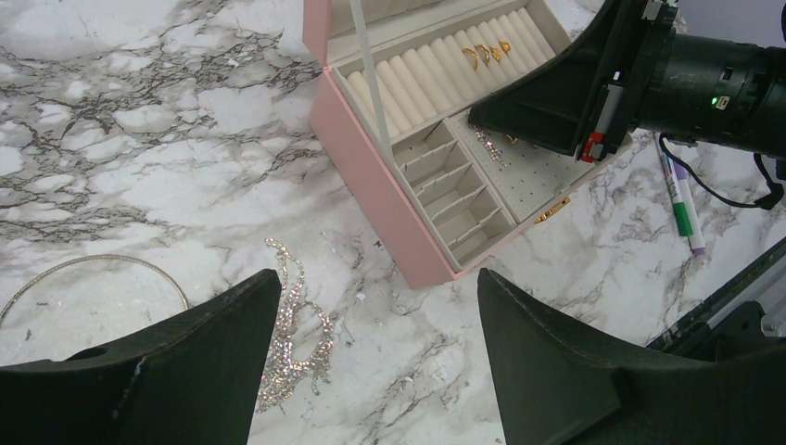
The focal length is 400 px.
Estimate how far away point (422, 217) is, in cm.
27.1
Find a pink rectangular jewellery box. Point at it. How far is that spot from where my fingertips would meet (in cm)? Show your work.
Where the fingertips would meet: at (377, 278), depth ~ 14.9 cm
Pink rectangular jewellery box: at (443, 212), depth ~ 28.3 cm
Forward = object depth - fingertip depth = 28.3 - 14.9 = 13.4 cm
Right of the fingertips ~ 4.0 cm
Down from the fingertips ~ -2.9 cm
Straight-line distance = sqrt(forward**2 + right**2 + down**2) = sqrt(13.4**2 + 4.0**2 + (-2.9)**2) = 14.3 cm
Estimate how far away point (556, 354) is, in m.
0.079
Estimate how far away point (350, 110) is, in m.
0.276
